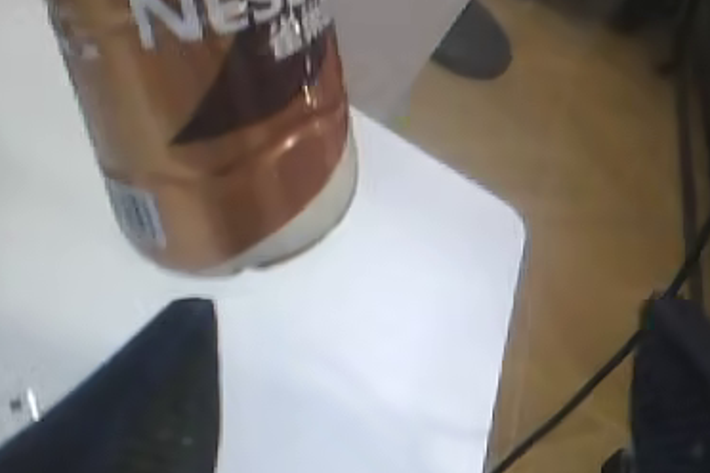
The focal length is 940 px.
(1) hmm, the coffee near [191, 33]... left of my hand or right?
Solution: left
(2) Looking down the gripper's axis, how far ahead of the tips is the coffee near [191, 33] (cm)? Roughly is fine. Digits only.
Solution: 8
